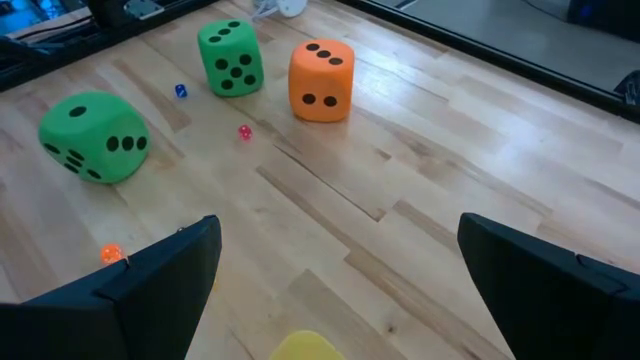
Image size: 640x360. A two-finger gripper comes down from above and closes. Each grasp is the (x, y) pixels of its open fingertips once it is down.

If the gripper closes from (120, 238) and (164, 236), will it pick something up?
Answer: No

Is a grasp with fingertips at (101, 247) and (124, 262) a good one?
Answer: Yes

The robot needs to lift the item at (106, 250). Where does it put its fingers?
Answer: [[93, 256], [132, 250]]

